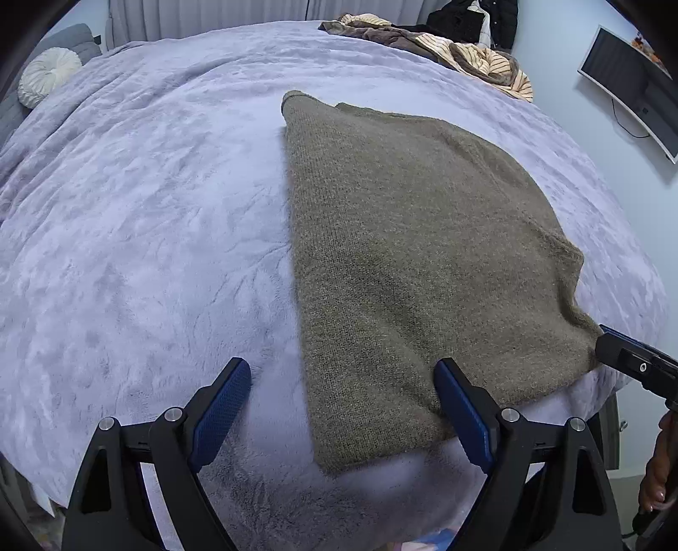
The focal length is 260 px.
Query: What's the 3D distance the brown knitted sweater at (407, 254) to the lilac plush blanket at (148, 233)?
Result: 18.0 cm
Query: Guess how far the brown knitted sweater at (407, 254) is from the lens.
Result: 12.2 cm
Query: Given 8 cm, is pixel (221, 330) nearer the camera than that? Yes or no?
Result: No
Query: Camera distance of the lilac plush blanket at (148, 233)?
Result: 15.3 cm
